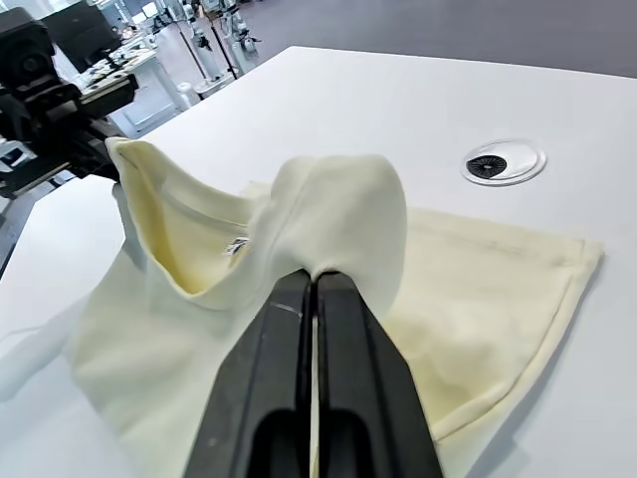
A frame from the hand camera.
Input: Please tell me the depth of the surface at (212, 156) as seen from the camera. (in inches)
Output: The depth is 18.6 in.
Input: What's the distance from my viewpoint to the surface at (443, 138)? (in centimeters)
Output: Estimated at 29.6 cm.
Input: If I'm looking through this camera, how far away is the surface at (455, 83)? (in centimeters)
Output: That's 35.6 cm.
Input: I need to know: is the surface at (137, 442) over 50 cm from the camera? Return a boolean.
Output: false
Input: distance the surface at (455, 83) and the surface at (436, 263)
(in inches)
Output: About 10.6 in.
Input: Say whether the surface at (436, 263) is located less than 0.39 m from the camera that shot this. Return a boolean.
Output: true
